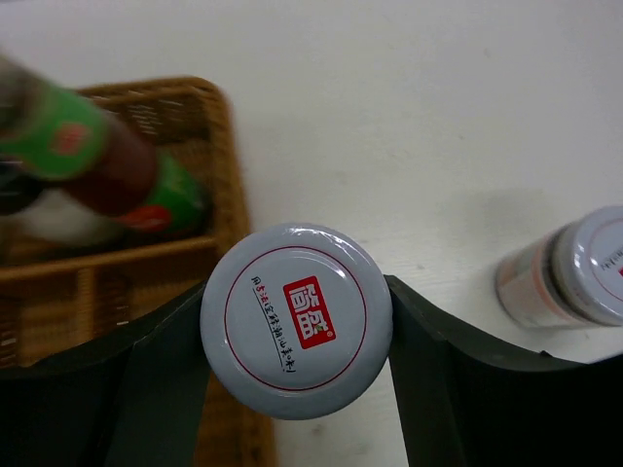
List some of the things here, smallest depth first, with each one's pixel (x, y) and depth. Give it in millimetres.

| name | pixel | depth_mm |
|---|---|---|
| green and red bottle | [56, 133] | 155 |
| brown wicker basket | [50, 303] | 285 |

